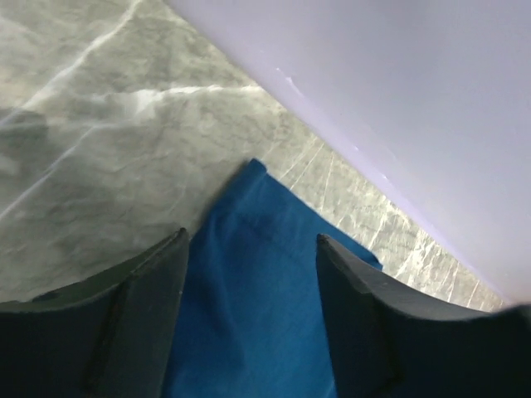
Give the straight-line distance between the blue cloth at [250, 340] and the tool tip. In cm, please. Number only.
8.0
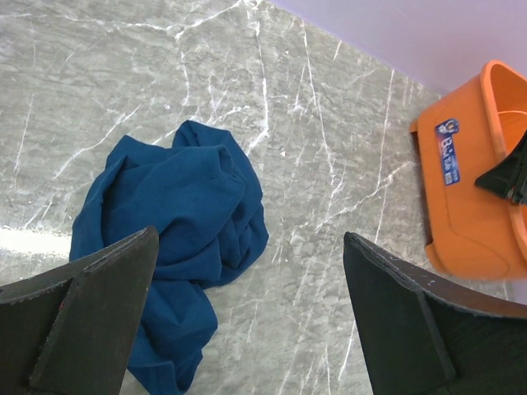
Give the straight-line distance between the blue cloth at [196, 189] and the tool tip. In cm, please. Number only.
15.3
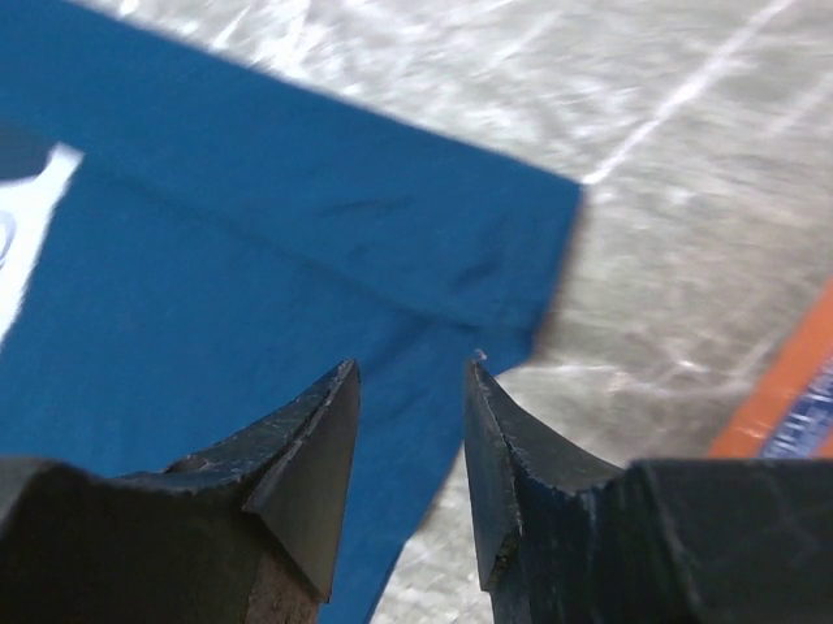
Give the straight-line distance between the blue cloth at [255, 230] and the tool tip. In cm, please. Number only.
16.4
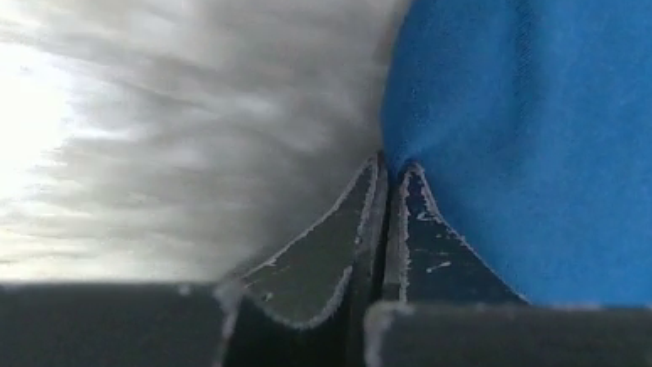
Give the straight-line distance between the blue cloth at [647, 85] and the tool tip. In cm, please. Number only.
8.0
